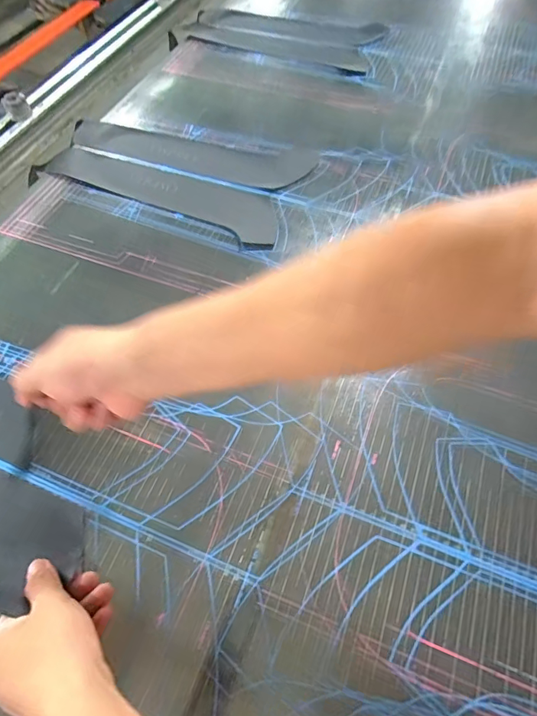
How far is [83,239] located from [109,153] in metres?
0.191

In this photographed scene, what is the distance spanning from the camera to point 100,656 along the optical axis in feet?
0.956

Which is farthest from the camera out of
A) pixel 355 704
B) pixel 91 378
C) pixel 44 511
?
pixel 44 511

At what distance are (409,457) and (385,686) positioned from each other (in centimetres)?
19.3

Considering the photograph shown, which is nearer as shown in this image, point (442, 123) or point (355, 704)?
point (355, 704)

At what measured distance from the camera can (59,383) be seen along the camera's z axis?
0.979ft

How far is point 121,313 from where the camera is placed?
529 mm

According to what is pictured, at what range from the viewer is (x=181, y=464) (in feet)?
1.401

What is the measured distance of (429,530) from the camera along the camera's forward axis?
0.390 metres

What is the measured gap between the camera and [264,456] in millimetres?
430

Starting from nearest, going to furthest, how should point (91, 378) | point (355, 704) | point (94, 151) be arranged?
point (91, 378) → point (355, 704) → point (94, 151)

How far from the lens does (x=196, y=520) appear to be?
39.7 cm

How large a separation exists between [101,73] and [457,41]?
709 millimetres

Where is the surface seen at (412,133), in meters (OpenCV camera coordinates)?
(0.243, -0.379, 0.719)

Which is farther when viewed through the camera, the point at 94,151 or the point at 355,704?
the point at 94,151

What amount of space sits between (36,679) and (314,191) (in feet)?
2.080

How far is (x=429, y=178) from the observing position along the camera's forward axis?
64.9 cm

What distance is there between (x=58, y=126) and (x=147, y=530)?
71.4 centimetres

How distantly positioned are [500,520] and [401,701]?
0.178 m

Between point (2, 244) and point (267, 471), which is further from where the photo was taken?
point (2, 244)

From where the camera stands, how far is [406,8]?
985mm

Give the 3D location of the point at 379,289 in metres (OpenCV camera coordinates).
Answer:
(0.060, -0.037, 0.229)

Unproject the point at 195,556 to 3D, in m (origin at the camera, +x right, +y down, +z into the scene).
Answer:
(-0.067, 0.182, 0.382)
